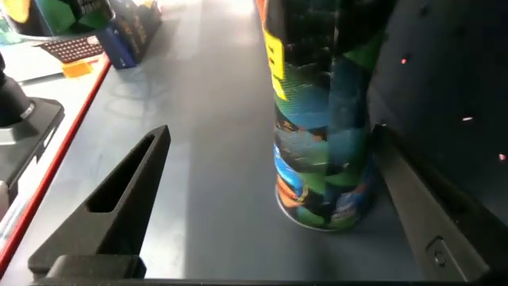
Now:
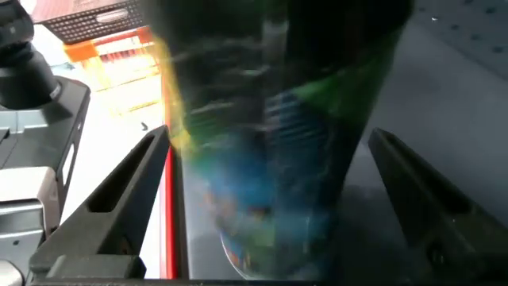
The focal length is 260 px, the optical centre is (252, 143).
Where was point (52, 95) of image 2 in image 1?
[23, 115]
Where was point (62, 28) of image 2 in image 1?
[58, 50]
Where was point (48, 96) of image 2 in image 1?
[19, 116]
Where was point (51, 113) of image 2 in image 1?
[19, 131]
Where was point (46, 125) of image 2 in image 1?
[13, 142]
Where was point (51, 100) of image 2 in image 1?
[21, 120]
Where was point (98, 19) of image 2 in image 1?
[89, 41]
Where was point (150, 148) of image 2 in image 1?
on the gripper
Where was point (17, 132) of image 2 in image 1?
out of view
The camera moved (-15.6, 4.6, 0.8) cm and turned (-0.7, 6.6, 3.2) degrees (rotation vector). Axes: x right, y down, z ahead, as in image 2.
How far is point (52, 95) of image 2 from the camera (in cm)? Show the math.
In image 1: (23, 115)
Lens distortion: small
Without the rotation = (23, 115) rotated by (0.7, -6.6, -3.2) degrees = (-38, 123)
Parallax in x = -38 - 52 = -90 px
Pixels from centre = -38 - 252 = -290 px
Depth = (focal length × move right - pixels from centre × move ahead) / parallax = (260 × (-15.6) - (-290) × 0.8) / (-90) = (-4056 - (-232)) / (-90) = -3824 / (-90) = 42.5 cm
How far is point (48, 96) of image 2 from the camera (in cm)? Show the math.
In image 1: (19, 116)
Lens distortion: small
Without the rotation = (19, 116) rotated by (0.7, -6.6, -3.2) degrees = (-43, 125)
Parallax in x = -43 - 48 = -91 px
Pixels from centre = -43 - 252 = -295 px
Depth = (focal length × move right - pixels from centre × move ahead) / parallax = (260 × (-15.6) - (-295) × 0.8) / (-91) = (-4056 - (-236)) / (-91) = -3820 / (-91) = 42.0 cm
